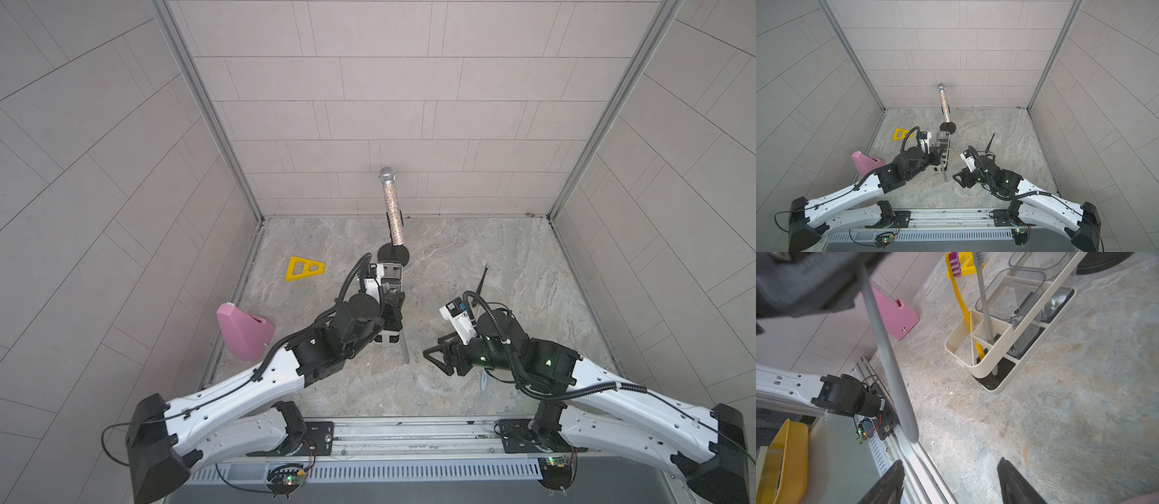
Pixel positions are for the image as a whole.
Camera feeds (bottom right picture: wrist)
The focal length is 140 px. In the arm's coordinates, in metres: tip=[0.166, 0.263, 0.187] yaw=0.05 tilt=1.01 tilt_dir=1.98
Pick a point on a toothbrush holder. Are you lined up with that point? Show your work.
Toothbrush holder: pixel (987, 359)
Where the gripper would land if it went straight down: (1004, 462)
Error right in the picture: about 0.018 m (measured parallel to the ground, though from here the point appears left of the landing spot)
Error up in the picture: about 0.116 m
Picture right, in the arm's axes = (cos(yaw), sin(yaw)) = (cos(0.05), sin(0.05)) = (0.999, 0.050)
Picture up, in the arm's axes = (-sin(yaw), cos(yaw)) = (-0.050, 0.999)
Move = error right * picture right + error up * picture up = 0.018 * (0.999, 0.050) + 0.116 * (-0.050, 0.999) = (0.012, 0.117) m
Goal = tip + move = (0.166, 0.263) + (0.012, 0.117) = (0.178, 0.380) m
Distance to move = sqrt(0.012^2 + 0.117^2) = 0.118 m
Lined up (within 0.02 m)? 0.118 >= 0.02, so no
